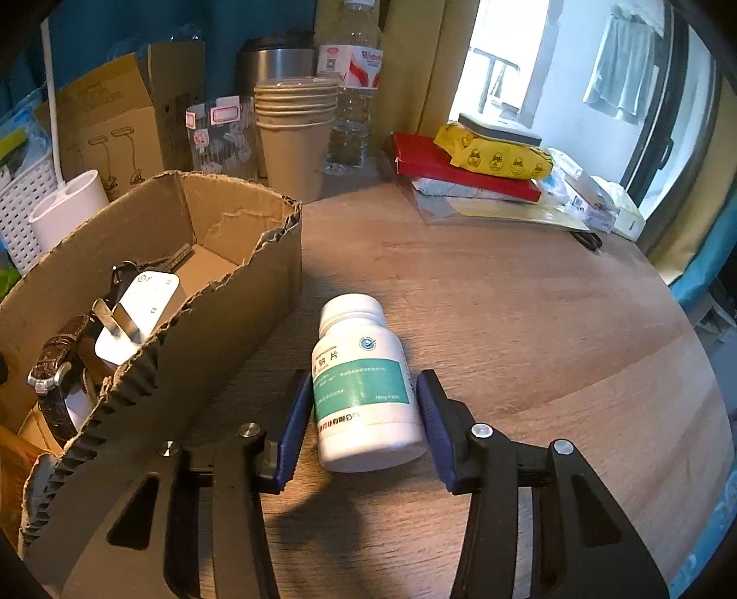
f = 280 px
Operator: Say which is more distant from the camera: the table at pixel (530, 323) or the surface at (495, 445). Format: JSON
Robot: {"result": "table at pixel (530, 323)"}
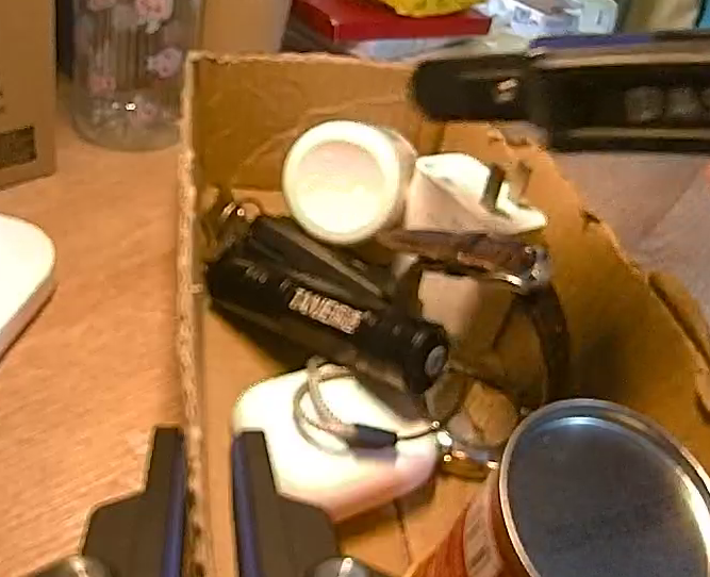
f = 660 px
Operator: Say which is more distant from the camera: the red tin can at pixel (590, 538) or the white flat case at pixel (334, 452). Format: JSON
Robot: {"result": "white flat case"}
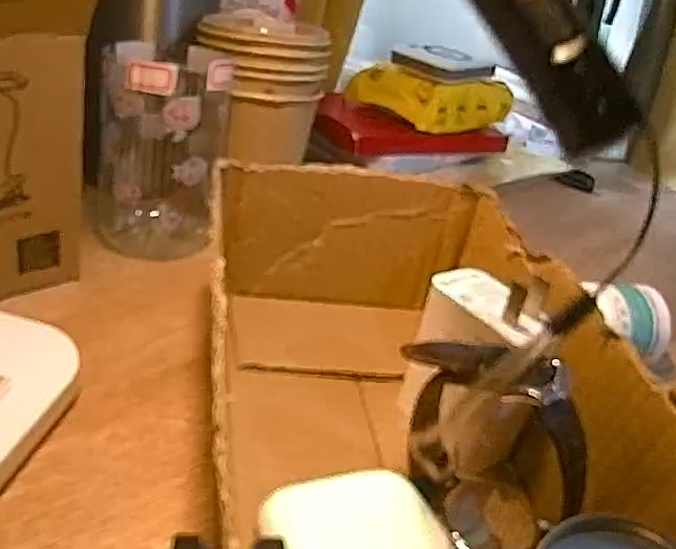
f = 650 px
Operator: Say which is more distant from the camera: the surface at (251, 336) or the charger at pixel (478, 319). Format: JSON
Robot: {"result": "surface at (251, 336)"}
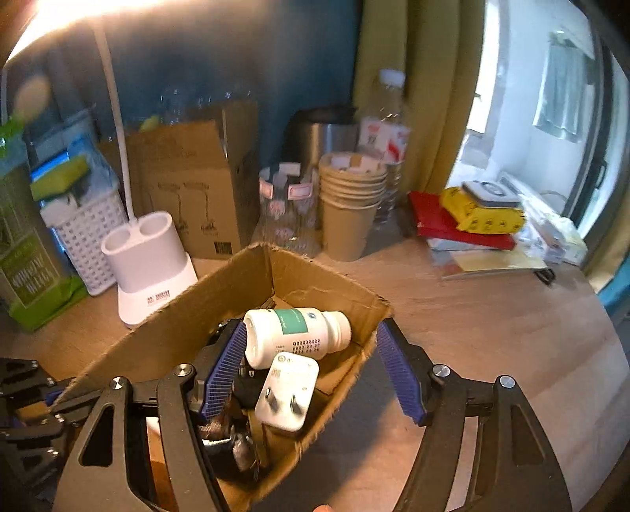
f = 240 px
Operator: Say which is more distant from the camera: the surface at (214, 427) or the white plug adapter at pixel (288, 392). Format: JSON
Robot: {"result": "white plug adapter at pixel (288, 392)"}
